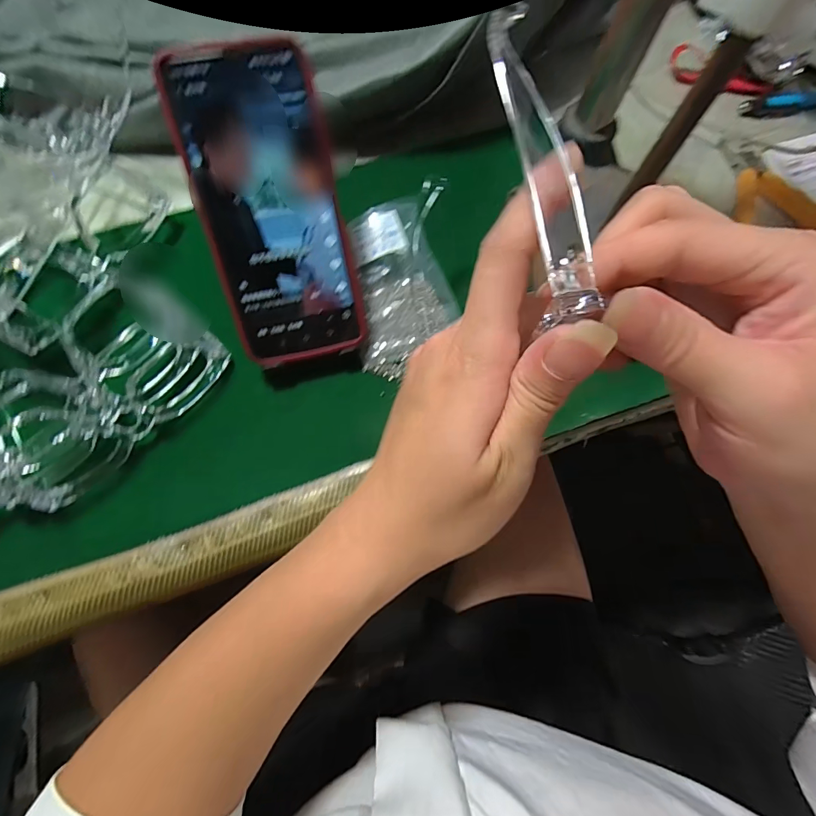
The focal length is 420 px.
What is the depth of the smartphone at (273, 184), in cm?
25.3
